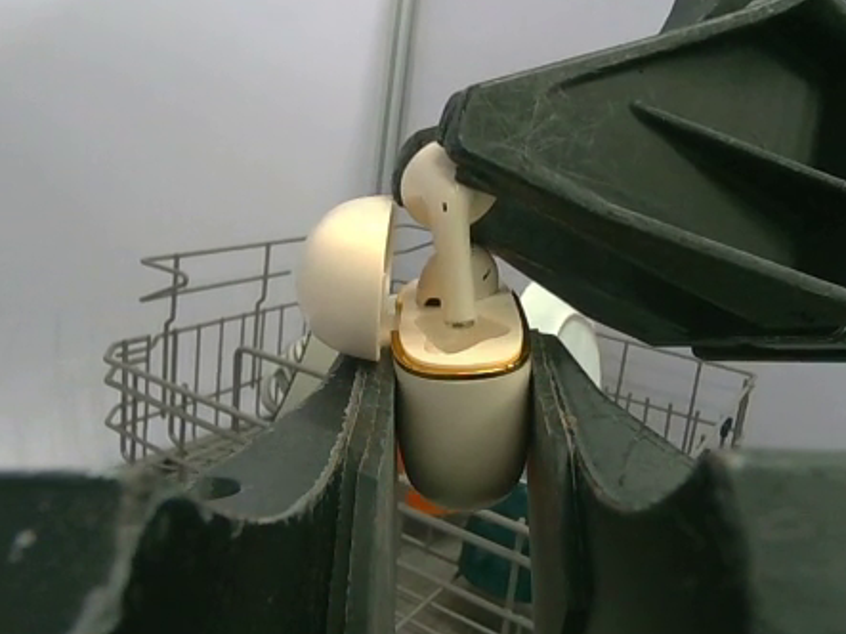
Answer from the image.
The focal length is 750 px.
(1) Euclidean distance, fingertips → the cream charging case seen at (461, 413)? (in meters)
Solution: Estimated at 0.038 meters.
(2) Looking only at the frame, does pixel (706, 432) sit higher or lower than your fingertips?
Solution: In the frame, pixel (706, 432) appears lower than the fingertips.
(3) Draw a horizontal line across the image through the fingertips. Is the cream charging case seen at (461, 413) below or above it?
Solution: In the image, the cream charging case seen at (461, 413) is below the fingertips.
